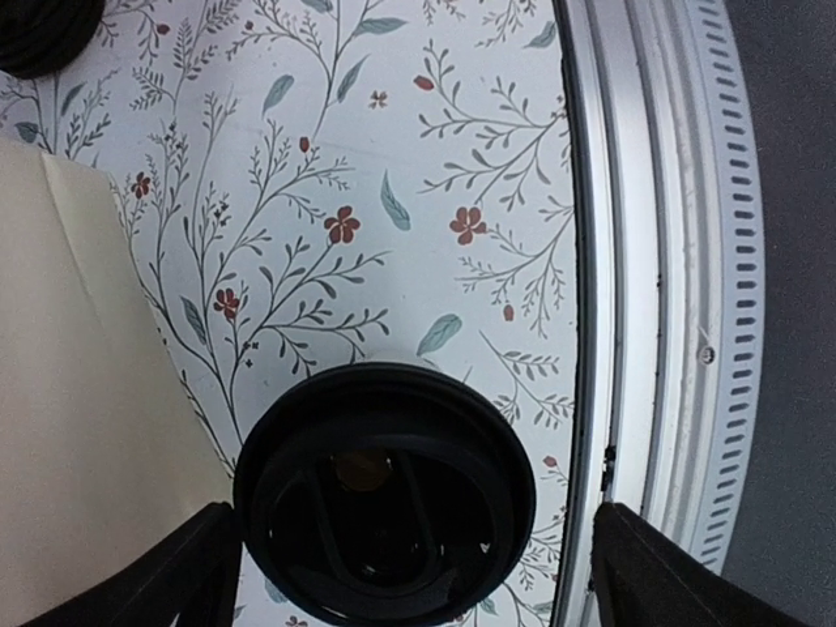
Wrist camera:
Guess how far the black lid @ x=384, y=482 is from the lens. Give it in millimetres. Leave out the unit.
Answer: 106
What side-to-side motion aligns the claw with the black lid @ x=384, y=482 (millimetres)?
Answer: left by 8
